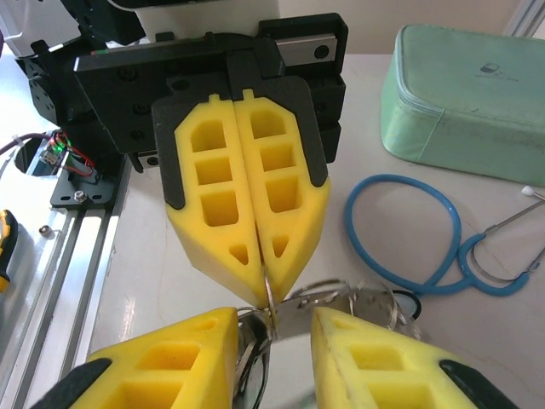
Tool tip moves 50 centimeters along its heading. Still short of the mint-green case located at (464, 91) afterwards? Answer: no
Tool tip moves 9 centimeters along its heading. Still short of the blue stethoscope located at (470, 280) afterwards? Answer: yes
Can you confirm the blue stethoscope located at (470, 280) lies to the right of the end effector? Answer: yes
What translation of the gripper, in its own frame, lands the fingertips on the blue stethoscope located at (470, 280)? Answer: right by 20.1 centimeters, then down by 15.0 centimeters, then forward by 20.2 centimeters
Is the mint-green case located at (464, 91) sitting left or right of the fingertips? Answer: right
